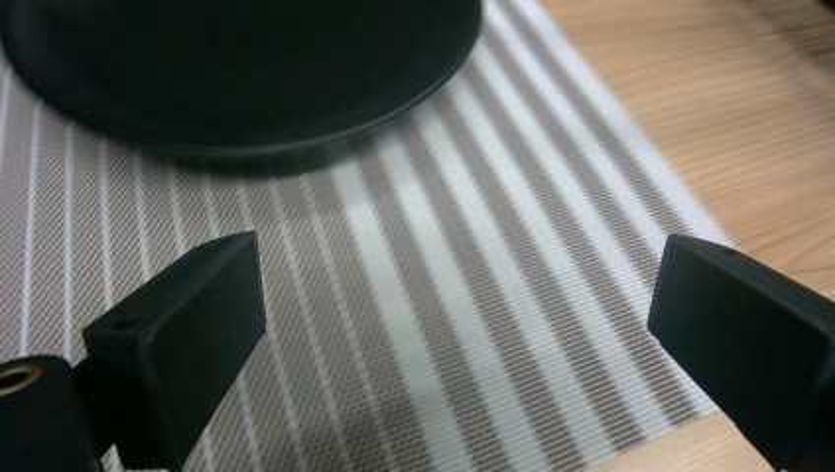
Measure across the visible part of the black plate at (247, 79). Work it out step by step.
True size ~ 15.3 cm
Edges: (30, 87), (438, 87)
Size in pixels = 438 - 30 = 408 px
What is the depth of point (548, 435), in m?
0.138
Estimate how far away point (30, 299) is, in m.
0.146
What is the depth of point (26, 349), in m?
0.138
